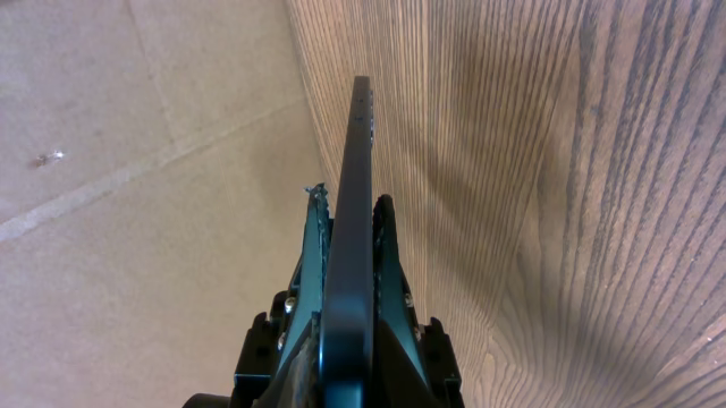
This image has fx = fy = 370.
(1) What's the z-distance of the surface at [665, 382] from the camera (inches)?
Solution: 10.7in
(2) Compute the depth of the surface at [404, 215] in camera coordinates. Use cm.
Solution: 39.9cm
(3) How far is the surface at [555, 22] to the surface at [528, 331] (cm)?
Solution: 28.2cm
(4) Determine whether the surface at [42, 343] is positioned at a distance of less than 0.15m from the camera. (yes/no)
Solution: No
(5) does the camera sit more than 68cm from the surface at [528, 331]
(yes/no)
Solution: No
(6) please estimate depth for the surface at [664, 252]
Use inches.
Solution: 8.5in
